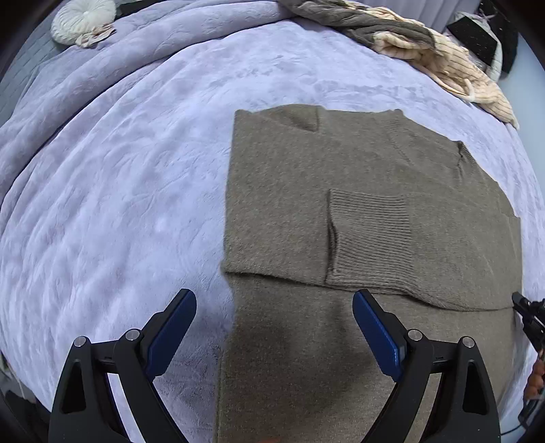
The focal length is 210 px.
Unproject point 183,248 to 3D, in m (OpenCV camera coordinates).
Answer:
(-0.071, 0.013, 0.154)

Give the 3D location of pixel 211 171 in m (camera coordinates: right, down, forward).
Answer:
(-0.056, -0.055, 0.177)

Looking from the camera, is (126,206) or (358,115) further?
(358,115)

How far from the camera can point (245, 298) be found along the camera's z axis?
5.49 inches

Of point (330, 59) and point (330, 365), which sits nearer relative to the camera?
point (330, 365)

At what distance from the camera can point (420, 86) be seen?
0.740 ft

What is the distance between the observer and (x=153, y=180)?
0.169 meters

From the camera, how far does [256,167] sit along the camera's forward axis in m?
0.171

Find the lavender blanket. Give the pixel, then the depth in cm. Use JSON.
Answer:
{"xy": [119, 204], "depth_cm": 15.9}

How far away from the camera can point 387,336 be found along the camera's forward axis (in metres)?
0.070

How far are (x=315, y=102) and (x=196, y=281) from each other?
0.226 meters

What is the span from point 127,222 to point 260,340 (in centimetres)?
15.0

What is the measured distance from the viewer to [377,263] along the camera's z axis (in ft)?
0.482

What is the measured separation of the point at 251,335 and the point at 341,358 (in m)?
0.066

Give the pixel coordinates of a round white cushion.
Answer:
[81,20]

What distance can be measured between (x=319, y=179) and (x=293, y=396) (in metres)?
0.173

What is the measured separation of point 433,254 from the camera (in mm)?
154

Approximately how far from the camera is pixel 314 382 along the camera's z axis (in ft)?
0.391

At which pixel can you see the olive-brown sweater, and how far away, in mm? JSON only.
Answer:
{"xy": [340, 190], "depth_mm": 170}

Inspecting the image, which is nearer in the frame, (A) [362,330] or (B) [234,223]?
(A) [362,330]
